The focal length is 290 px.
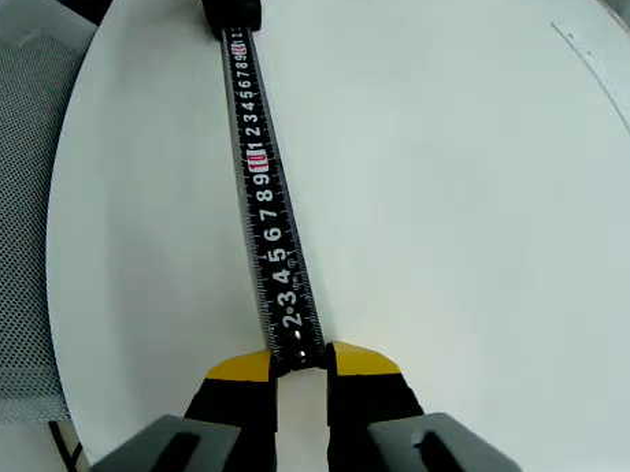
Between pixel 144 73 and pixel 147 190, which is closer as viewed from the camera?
pixel 147 190

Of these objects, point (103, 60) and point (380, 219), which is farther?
point (103, 60)

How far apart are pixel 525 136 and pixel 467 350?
15.0 centimetres

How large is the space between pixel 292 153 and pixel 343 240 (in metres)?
0.056

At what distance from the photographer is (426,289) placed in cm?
13.7

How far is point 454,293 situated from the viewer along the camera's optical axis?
0.135 metres

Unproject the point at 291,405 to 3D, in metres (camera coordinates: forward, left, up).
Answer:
(0.124, 0.011, -0.084)

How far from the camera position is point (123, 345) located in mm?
131

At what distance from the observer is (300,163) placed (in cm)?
15.4

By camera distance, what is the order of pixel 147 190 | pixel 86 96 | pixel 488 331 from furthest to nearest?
1. pixel 86 96
2. pixel 147 190
3. pixel 488 331

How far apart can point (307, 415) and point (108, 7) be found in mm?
513

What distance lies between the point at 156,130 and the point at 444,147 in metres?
0.185

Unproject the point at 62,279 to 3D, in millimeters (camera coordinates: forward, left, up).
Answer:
(140, 171, -35)

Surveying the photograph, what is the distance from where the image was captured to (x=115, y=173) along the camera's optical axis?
15.7 centimetres

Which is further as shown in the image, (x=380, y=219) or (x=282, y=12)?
(x=282, y=12)

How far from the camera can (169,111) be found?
0.167m

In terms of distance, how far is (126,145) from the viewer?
162 millimetres

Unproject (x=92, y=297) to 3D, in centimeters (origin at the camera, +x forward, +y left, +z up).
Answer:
(13.7, 13.6, -4.1)

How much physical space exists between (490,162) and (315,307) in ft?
0.446

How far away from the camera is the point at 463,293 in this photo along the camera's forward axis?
0.443 feet

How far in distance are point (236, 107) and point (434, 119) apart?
122 millimetres

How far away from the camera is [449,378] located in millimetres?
125

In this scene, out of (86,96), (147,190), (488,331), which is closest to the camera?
(488,331)
